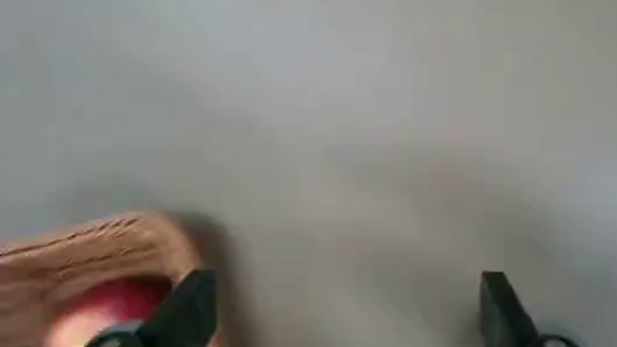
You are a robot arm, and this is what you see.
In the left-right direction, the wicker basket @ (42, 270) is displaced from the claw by 28.1 centimetres to the left.
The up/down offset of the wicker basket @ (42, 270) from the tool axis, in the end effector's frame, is 9.7 centimetres down.
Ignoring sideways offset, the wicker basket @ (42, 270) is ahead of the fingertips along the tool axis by 21.3 centimetres.
